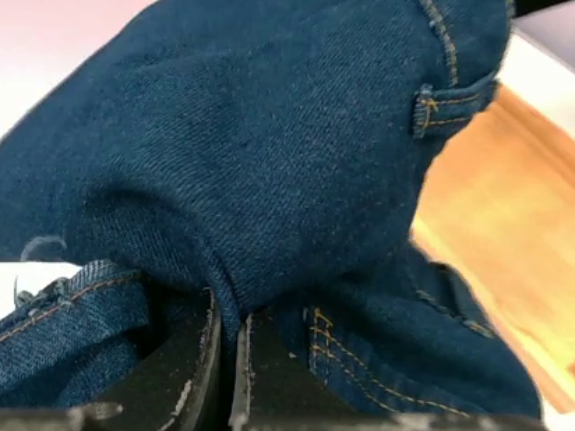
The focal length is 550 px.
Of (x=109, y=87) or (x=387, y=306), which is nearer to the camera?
(x=109, y=87)

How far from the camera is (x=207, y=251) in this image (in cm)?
11.7

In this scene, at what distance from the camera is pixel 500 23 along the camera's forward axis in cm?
15.8

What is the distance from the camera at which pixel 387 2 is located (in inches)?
5.98

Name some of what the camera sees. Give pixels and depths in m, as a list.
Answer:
- denim garment [260, 138]: 0.130 m

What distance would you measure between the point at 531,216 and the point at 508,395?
0.537 meters

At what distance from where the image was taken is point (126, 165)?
4.79 inches

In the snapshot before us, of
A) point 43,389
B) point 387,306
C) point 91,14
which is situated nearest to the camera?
point 43,389

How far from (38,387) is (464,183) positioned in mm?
660

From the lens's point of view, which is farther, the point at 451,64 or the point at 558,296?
the point at 558,296

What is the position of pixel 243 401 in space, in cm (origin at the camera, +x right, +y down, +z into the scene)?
(-0.6, 2.7, 7.7)

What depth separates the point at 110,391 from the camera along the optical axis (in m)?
0.080

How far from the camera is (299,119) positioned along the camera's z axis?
133mm

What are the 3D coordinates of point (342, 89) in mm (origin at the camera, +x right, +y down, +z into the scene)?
(13, -31, 138)

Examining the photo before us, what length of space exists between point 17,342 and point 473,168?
679mm

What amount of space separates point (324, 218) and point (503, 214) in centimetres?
60.8

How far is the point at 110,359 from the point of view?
0.119 m

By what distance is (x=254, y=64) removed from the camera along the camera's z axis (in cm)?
14.1
